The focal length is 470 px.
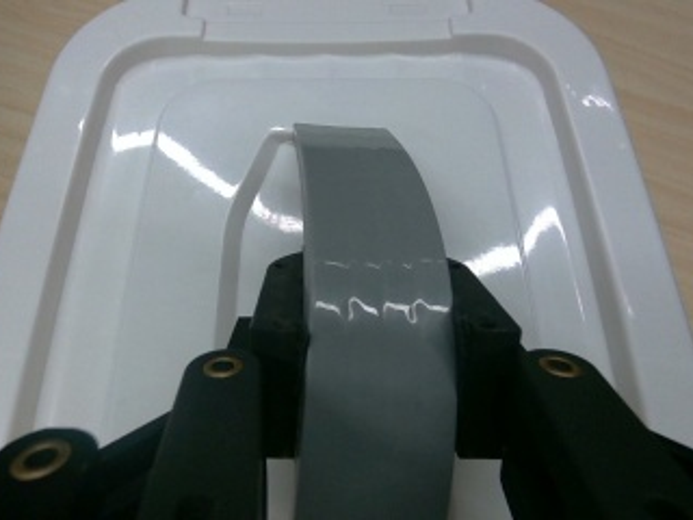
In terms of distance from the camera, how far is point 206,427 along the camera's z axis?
0.056 meters

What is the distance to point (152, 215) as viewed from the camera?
0.169m

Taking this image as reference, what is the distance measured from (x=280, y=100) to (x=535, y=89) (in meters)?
0.107

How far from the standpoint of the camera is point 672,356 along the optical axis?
15.7 centimetres

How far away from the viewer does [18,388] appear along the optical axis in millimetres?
141

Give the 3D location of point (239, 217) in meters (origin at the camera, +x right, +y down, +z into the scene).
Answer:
(-0.040, -0.016, 0.171)

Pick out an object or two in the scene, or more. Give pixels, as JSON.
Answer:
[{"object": "grey handle", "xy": [373, 217]}]

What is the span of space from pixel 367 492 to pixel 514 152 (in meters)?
0.154

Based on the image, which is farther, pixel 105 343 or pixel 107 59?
pixel 107 59

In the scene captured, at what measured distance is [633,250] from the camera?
0.560ft

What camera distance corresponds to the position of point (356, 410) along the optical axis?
7.3cm

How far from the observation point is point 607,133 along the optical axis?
0.189m

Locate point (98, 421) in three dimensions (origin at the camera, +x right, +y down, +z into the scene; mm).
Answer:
(-78, 51, 144)

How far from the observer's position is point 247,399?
6.2cm

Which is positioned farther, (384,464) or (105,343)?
(105,343)

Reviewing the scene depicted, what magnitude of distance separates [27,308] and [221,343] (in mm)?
66

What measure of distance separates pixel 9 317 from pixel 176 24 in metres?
0.136
